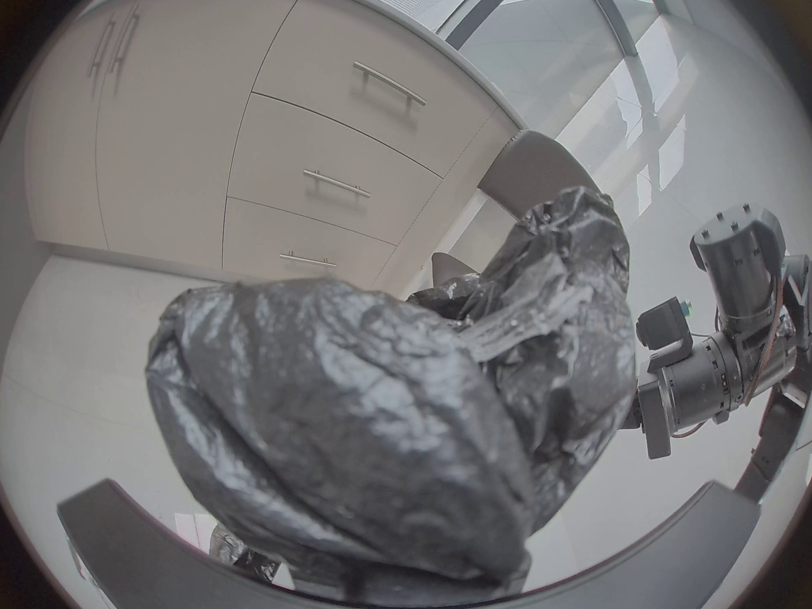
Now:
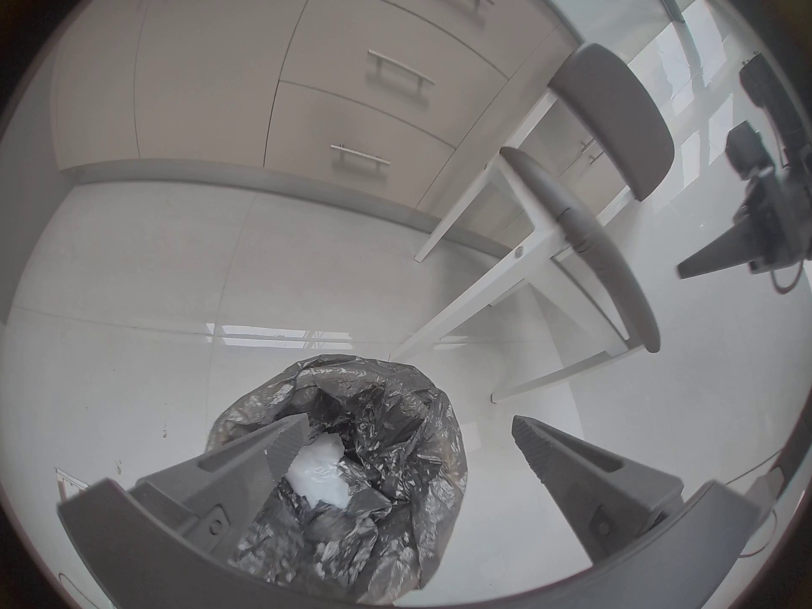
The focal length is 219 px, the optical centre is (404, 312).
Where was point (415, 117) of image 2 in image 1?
[356, 224]
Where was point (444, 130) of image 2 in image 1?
[384, 232]
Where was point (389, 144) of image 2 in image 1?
[334, 248]
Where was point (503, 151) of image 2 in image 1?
[434, 257]
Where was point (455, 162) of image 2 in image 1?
[397, 256]
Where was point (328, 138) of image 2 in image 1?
[278, 246]
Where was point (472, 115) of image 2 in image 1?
[410, 216]
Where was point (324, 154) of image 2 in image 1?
[275, 259]
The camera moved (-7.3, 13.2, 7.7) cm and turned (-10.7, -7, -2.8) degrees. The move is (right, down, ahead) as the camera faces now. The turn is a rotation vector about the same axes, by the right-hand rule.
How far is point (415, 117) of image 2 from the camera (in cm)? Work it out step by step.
Same point in image 1: (356, 224)
Lens distortion: too large to triangulate
Depth ≈ 40.5 cm
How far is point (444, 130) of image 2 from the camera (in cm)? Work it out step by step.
Same point in image 1: (384, 232)
Lens distortion: too large to triangulate
Depth ≈ 44.2 cm
